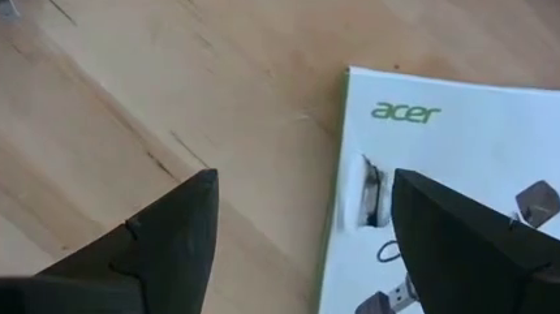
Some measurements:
How far are the pincers' tips from the white Acer box located at [507, 142], in centimeters? Reply in plain English.
The gap from the gripper tips to the white Acer box located at [507, 142] is around 6.9 cm.

